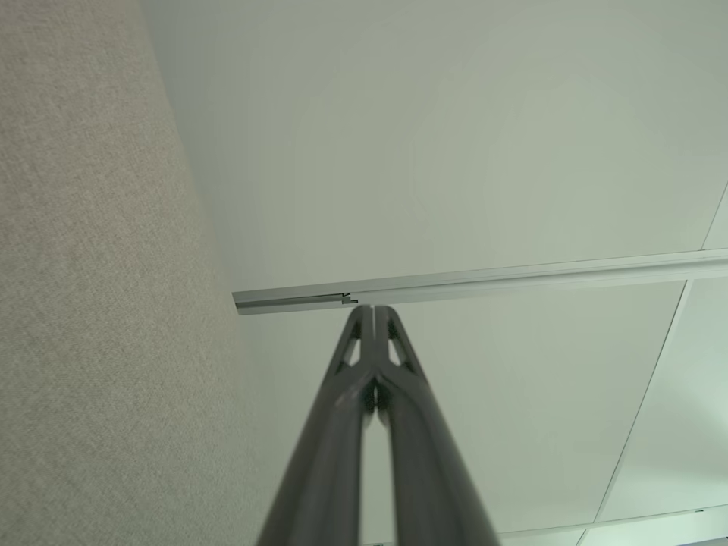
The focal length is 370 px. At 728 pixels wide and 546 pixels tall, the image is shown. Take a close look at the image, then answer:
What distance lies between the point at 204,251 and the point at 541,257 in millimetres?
513

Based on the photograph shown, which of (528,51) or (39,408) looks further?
(528,51)

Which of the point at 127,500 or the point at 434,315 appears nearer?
the point at 127,500

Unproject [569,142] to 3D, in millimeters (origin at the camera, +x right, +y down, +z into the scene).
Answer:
(293, -187, 520)

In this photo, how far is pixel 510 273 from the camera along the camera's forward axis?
2.072 feet

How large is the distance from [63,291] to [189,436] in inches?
6.18

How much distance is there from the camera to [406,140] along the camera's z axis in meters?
0.54

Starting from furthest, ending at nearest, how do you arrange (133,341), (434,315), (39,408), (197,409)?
1. (434,315)
2. (197,409)
3. (133,341)
4. (39,408)

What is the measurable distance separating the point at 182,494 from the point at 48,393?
147 mm

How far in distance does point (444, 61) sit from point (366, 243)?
28.9 cm

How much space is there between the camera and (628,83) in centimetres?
49.0

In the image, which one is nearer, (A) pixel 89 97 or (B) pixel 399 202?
(A) pixel 89 97

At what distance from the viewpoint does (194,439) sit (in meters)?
0.30

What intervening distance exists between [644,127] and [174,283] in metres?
0.63

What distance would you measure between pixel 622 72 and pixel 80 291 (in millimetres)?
643

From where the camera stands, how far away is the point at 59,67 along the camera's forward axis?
0.641 feet

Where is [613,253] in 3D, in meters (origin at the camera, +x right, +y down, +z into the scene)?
(0.415, -0.032, 0.608)

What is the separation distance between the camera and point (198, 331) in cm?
32.6

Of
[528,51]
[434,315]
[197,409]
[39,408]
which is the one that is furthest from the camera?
[434,315]

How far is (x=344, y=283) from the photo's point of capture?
0.65m

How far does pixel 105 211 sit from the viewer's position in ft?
0.73

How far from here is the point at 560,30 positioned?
0.47 metres

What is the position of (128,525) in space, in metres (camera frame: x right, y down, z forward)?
(-0.134, 0.144, 0.217)
